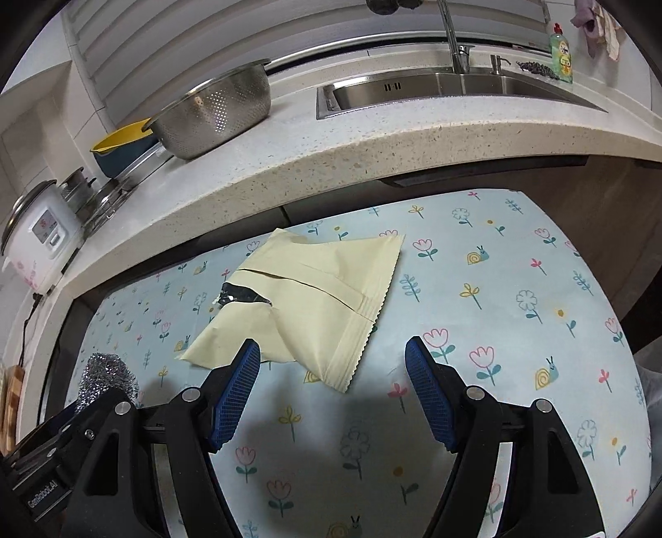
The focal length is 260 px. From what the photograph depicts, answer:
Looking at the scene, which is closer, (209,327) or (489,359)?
(489,359)

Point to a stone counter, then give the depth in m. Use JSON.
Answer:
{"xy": [372, 145], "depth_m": 0.195}

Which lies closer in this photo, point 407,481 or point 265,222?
point 407,481

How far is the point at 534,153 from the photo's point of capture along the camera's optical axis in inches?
7.25

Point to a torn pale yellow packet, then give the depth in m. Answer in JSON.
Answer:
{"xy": [315, 298], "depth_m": 0.142}

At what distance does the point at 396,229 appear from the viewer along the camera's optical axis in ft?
0.682

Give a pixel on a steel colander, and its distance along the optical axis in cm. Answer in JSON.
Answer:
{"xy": [215, 116], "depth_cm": 31.8}

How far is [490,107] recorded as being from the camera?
0.642ft

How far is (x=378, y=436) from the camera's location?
113 mm

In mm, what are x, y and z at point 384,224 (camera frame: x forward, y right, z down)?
(216, 44, -47)

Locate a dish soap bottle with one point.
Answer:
(561, 54)

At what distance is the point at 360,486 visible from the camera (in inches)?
3.84

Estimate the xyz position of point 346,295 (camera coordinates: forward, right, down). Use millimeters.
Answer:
(145, 8, 10)

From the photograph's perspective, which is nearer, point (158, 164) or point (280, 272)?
point (280, 272)

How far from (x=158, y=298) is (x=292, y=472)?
0.842 feet

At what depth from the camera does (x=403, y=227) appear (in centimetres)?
20.7

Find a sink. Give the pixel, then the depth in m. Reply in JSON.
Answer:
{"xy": [447, 89], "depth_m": 0.497}

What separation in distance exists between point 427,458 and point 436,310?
3.48 inches

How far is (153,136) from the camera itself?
1.570 ft

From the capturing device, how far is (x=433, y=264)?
174mm

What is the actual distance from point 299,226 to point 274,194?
0.140 feet

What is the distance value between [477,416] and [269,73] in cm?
86.1

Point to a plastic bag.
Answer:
(652, 381)
